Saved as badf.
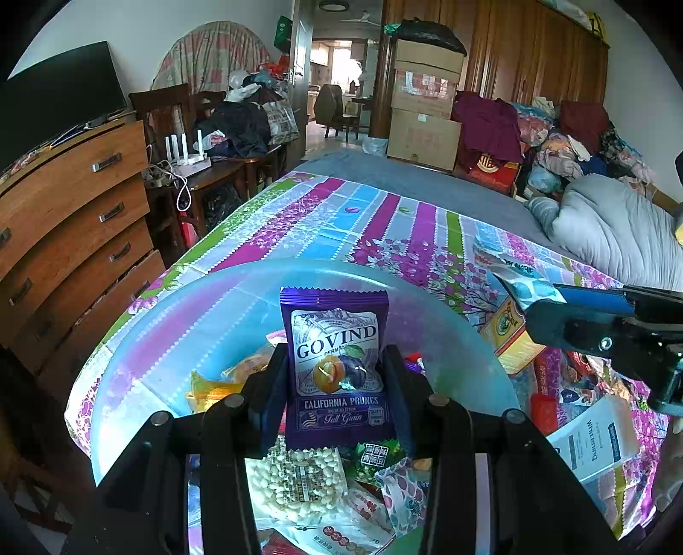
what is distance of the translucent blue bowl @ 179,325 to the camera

32.1 cm

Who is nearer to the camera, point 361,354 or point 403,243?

Point 361,354

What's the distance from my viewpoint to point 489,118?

114.9 cm

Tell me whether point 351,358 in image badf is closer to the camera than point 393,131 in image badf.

Yes

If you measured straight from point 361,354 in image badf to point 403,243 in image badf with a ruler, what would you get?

49.1 cm

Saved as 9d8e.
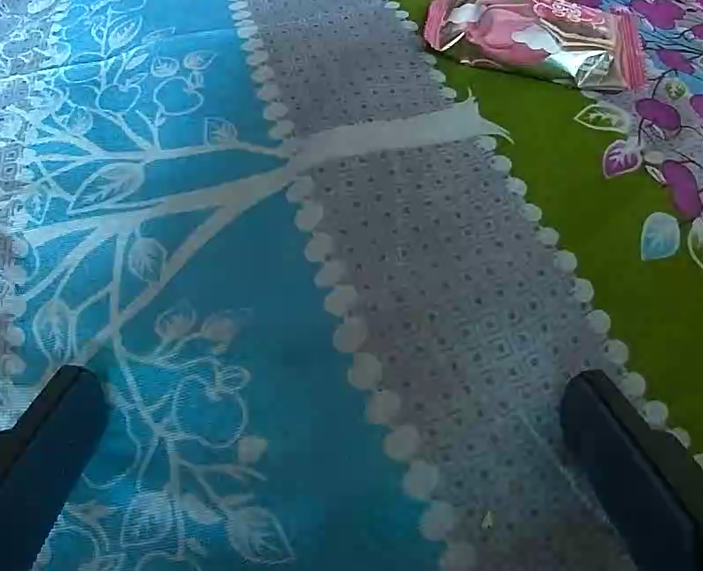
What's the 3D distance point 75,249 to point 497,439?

10.6 cm

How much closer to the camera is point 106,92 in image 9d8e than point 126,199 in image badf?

49.4 cm

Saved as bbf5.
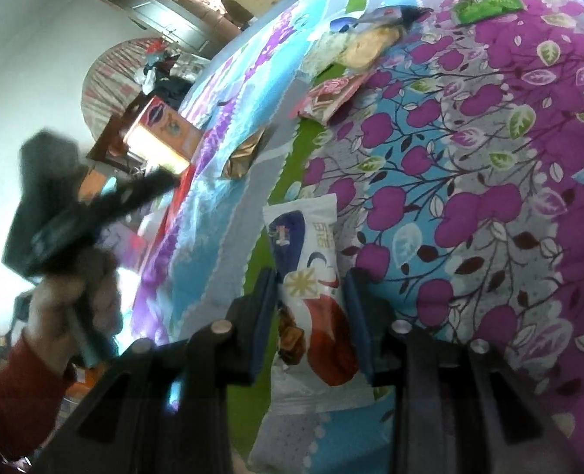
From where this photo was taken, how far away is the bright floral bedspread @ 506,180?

8.3 cm

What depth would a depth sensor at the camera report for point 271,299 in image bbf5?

10.4 cm

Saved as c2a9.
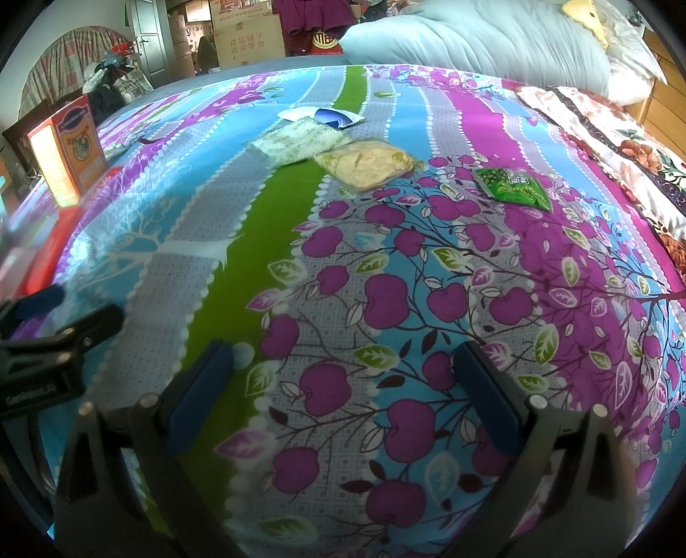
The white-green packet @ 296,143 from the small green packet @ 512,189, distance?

18.6 cm

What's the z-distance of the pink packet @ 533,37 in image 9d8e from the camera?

15.8 cm

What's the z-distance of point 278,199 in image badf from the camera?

65.5 cm

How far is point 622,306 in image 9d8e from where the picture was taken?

12.1 cm

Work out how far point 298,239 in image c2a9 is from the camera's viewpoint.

14.4 cm

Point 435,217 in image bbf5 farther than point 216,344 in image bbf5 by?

3.1 cm

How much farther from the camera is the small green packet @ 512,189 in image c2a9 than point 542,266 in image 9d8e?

3.4 cm

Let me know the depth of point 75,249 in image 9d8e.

12.3 cm

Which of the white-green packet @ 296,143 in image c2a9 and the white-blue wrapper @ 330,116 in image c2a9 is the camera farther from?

The white-blue wrapper

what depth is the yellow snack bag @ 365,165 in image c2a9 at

17.6 cm

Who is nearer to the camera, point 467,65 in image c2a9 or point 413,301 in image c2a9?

Point 413,301 in image c2a9

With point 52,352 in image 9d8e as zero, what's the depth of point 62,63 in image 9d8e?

5.5 cm

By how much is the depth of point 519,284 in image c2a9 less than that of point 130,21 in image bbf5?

156.3 cm

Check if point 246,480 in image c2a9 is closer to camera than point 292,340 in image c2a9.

Yes

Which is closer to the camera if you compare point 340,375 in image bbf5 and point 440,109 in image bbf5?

Point 340,375 in image bbf5

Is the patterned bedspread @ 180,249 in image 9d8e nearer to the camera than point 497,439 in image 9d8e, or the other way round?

Point 497,439 in image 9d8e

